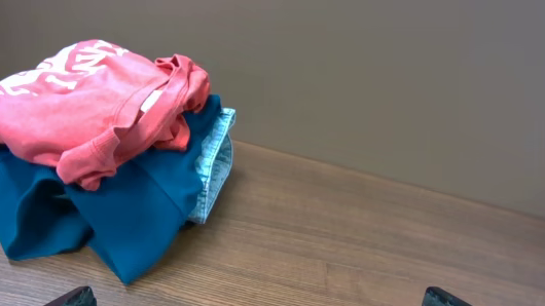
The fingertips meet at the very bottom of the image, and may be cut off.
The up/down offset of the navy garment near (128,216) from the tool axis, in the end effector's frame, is 82 mm down.
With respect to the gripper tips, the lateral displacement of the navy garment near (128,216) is 118 mm left.
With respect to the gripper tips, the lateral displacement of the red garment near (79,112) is 154 mm left.
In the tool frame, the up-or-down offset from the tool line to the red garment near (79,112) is 4 mm up.
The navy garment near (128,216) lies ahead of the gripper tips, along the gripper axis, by 181 mm.
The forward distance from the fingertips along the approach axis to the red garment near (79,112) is 209 mm.
